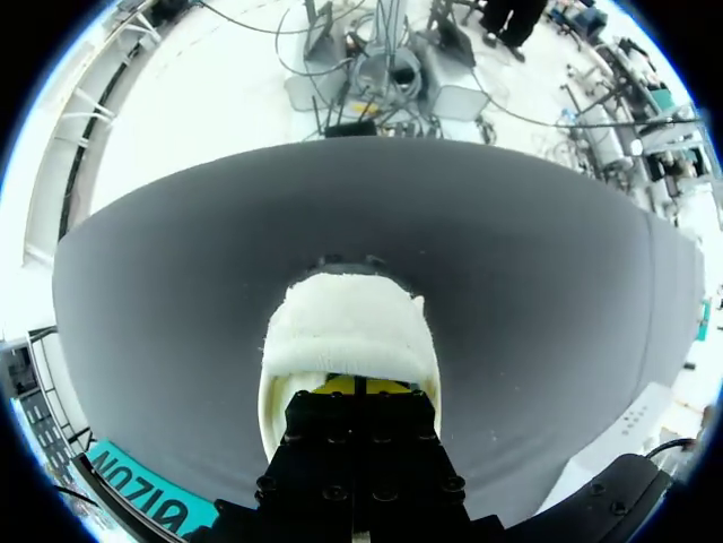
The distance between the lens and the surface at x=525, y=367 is 0.168 m.
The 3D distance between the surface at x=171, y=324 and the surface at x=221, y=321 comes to 0.063 m.
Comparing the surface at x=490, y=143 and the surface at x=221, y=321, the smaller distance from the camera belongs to the surface at x=221, y=321.
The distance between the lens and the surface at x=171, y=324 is 0.163 m.
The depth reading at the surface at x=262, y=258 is 0.163 m.
